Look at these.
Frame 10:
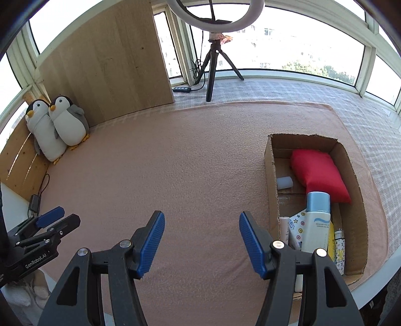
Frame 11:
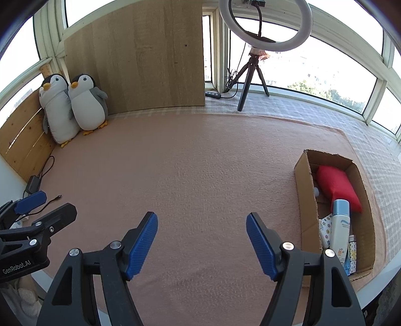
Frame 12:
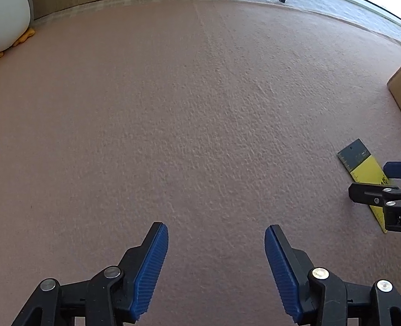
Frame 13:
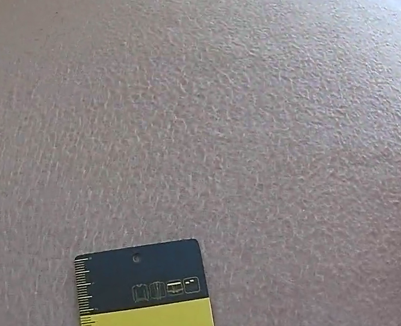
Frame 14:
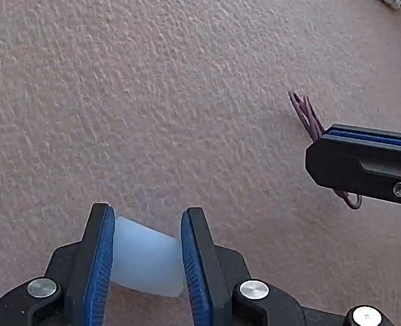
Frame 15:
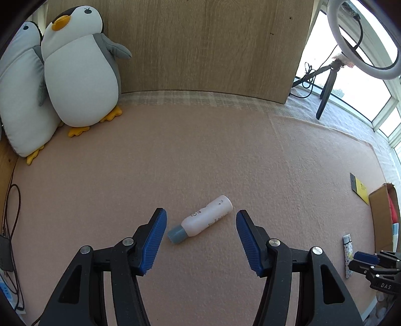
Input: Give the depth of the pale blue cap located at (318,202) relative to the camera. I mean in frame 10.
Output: Roughly 16.4 centimeters from the viewpoint.
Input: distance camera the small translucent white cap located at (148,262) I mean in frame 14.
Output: Roughly 12.4 centimeters.
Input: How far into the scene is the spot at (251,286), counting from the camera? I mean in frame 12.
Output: Somewhere near 15.8 centimeters.
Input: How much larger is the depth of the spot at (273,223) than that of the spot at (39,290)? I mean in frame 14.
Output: Around 10.4 centimeters, I think.
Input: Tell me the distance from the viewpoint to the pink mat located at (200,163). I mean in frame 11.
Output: Looks like 32.5 centimeters.
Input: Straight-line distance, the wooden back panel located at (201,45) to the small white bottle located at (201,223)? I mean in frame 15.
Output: Somewhere around 28.1 centimeters.
